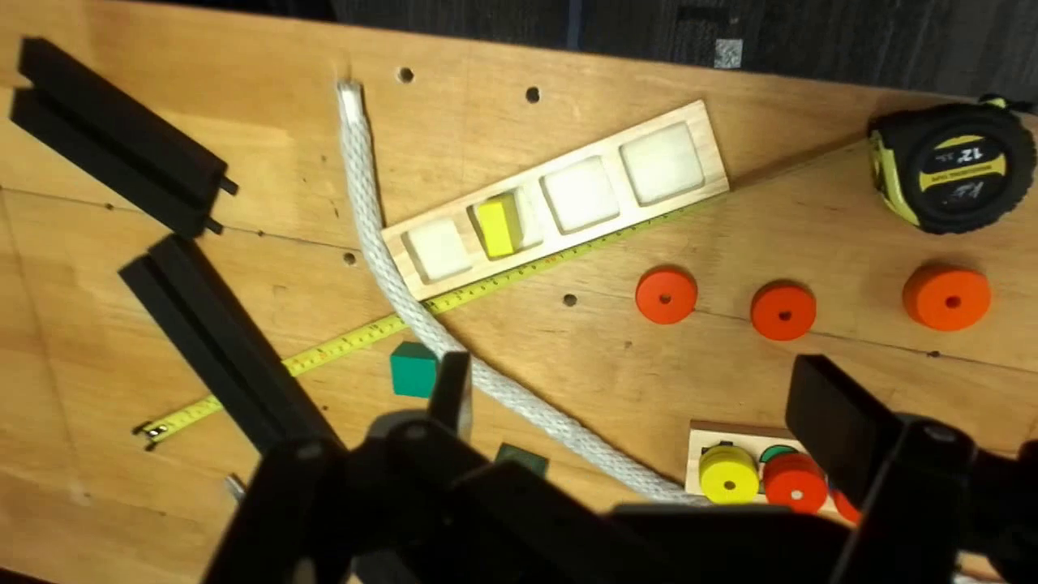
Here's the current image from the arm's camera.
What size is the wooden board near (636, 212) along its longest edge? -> roughly 217 millimeters
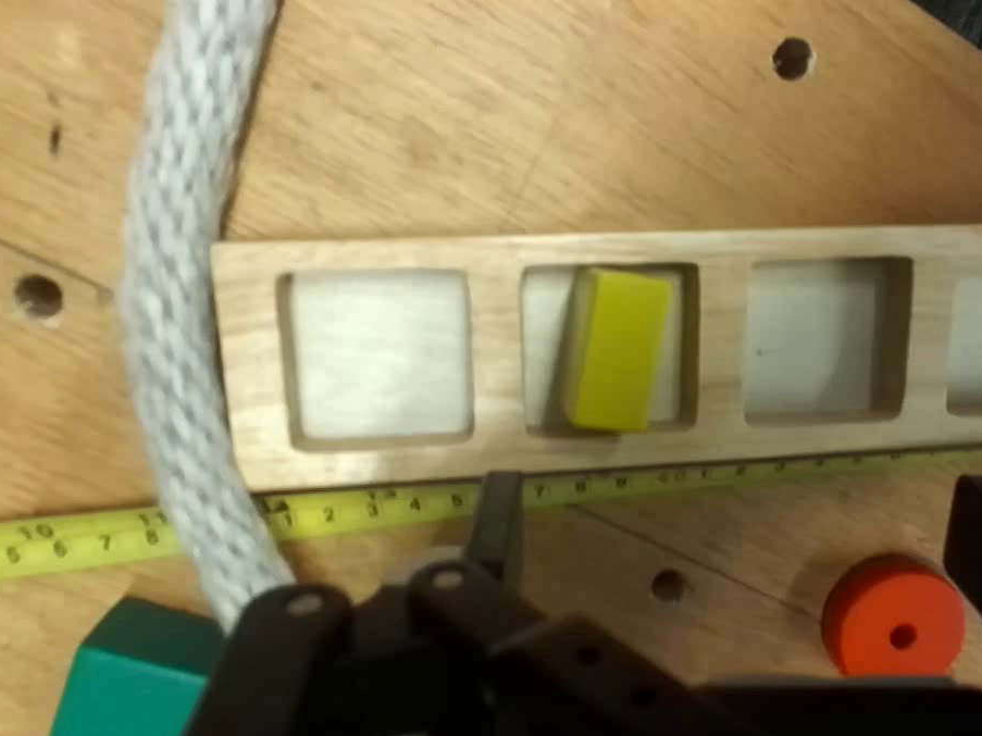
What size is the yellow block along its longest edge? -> roughly 34 millimeters
